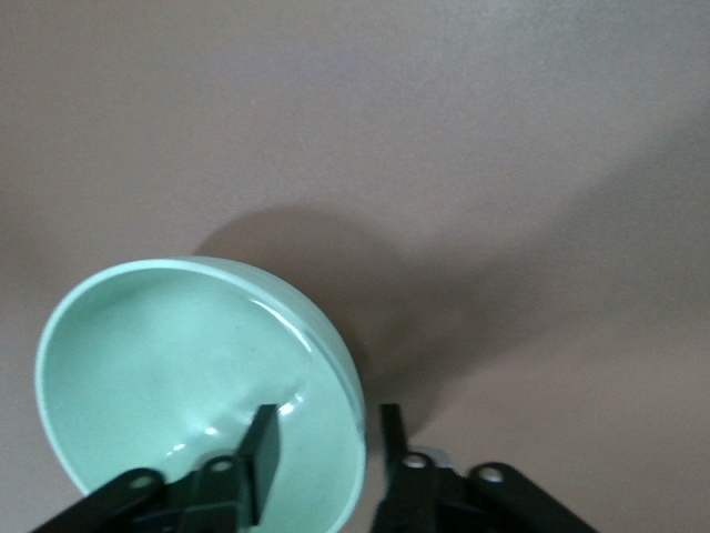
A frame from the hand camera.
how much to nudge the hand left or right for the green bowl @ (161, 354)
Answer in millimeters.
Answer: 73 to the left
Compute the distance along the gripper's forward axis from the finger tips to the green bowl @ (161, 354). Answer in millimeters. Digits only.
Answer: 23
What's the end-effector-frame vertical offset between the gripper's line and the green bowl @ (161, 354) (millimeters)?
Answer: 20 up
